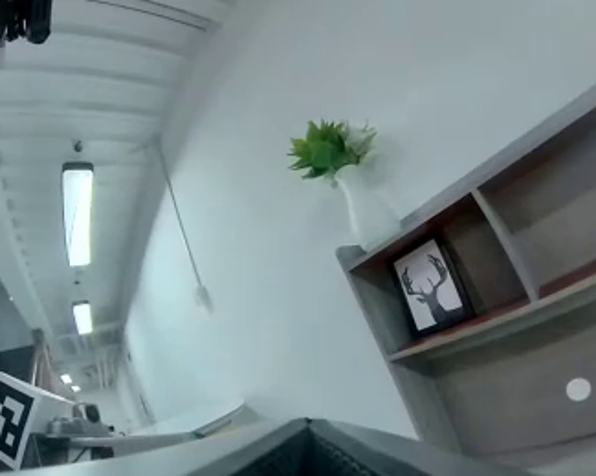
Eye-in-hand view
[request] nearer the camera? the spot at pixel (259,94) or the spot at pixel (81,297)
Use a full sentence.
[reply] Looking at the spot at pixel (259,94) and the spot at pixel (81,297), what sits nearer the lens is the spot at pixel (259,94).
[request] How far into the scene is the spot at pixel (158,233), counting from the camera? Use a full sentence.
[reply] The spot at pixel (158,233) appears at a camera distance of 79.6 in.
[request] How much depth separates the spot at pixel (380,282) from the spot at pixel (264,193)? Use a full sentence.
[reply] The distance from the camera to the spot at pixel (264,193) minus the distance to the spot at pixel (380,282) comes out to 15.5 in.
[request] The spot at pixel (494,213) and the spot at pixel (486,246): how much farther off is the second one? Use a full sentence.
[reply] How much farther the spot at pixel (486,246) is than the spot at pixel (494,213) from the camera: 3.9 in.
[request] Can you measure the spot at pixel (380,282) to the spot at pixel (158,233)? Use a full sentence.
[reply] The vector from the spot at pixel (380,282) to the spot at pixel (158,233) has a length of 73.9 in.
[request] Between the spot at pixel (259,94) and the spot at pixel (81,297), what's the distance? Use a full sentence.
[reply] A straight line from the spot at pixel (259,94) to the spot at pixel (81,297) would be 149.5 in long.
